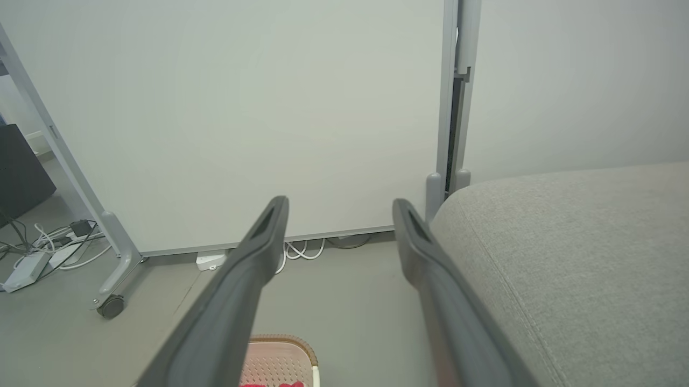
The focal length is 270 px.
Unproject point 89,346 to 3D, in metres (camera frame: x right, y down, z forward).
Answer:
(-0.649, 0.400, 0.633)

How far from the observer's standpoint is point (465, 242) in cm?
36.3

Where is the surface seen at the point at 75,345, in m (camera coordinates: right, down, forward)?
(-0.695, 0.404, 0.639)

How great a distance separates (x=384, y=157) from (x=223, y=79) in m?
0.423

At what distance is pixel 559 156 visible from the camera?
69.2 cm

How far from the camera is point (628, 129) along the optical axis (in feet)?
2.139

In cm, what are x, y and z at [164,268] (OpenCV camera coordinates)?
(-59.2, 25.8, 86.4)

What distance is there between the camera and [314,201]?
29.43 inches

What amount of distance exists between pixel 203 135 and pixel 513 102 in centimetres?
75.9

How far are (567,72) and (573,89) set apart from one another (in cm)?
4.7

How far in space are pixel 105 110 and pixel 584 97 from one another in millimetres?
1159

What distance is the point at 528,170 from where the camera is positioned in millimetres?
712

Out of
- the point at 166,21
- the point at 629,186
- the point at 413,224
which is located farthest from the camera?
the point at 166,21

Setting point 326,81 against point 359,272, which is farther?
point 359,272

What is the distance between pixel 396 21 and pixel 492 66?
24.2cm

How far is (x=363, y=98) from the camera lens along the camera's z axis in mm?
611

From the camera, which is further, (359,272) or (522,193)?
(359,272)

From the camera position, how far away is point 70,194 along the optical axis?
156.3 cm

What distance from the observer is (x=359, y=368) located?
531 mm

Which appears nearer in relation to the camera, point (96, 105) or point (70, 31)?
point (70, 31)

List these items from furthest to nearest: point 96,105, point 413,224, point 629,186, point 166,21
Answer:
point 96,105 > point 166,21 > point 629,186 > point 413,224

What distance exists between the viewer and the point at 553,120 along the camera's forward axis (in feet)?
2.108

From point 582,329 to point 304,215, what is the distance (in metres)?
0.642
